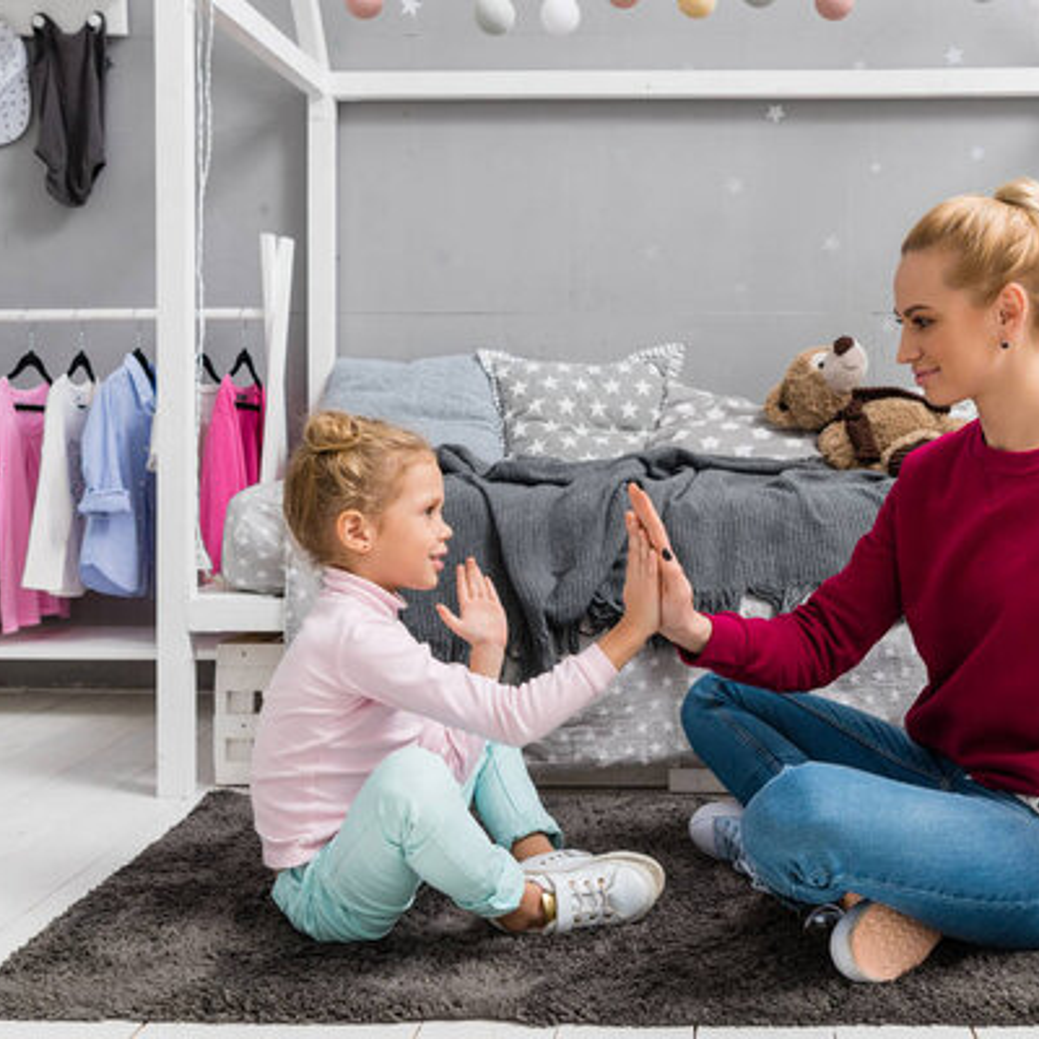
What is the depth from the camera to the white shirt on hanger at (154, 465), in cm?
267.4
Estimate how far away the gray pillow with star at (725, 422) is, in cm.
277.4
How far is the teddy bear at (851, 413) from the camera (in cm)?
257.6
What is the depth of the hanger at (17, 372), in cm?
293.0
